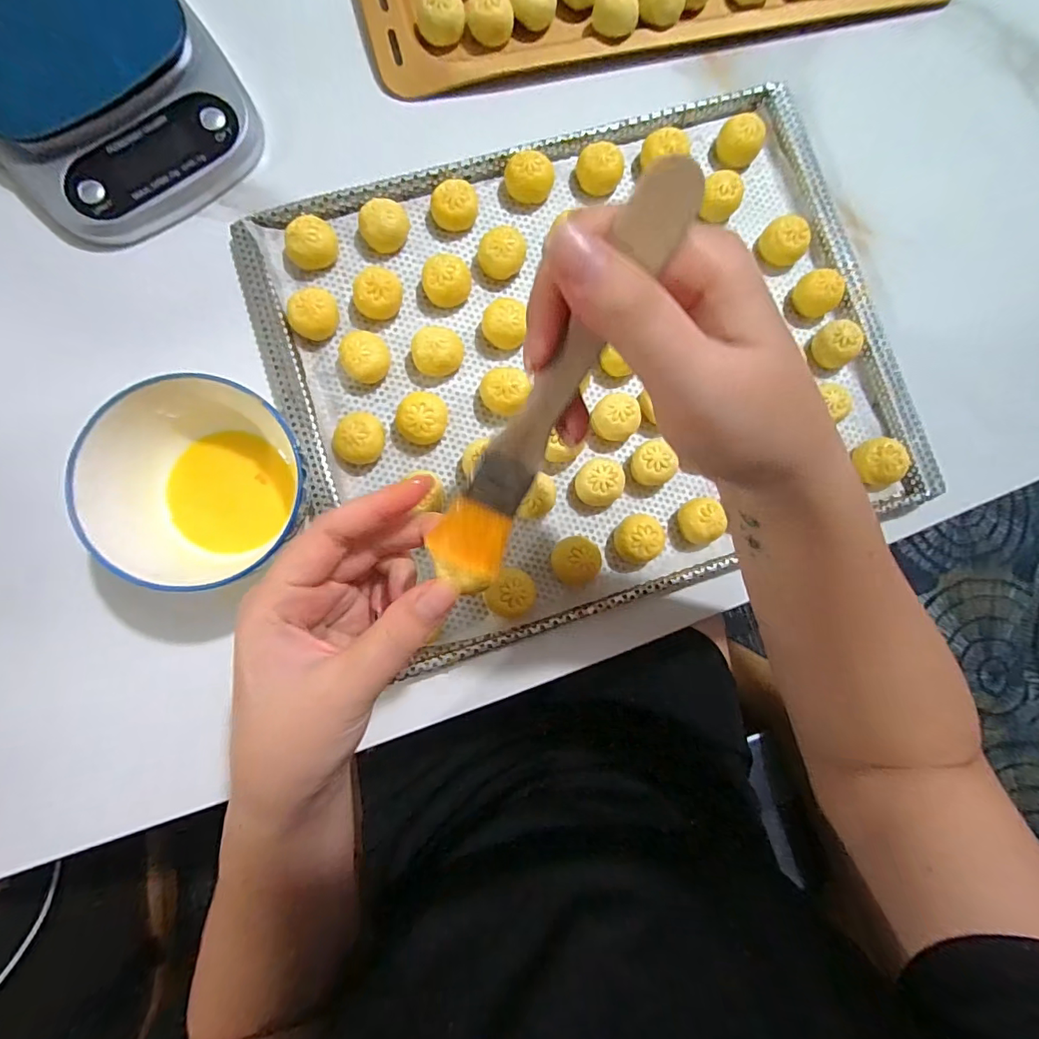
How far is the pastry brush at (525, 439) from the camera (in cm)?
15.6
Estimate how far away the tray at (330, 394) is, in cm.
31.9
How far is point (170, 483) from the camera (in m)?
0.247
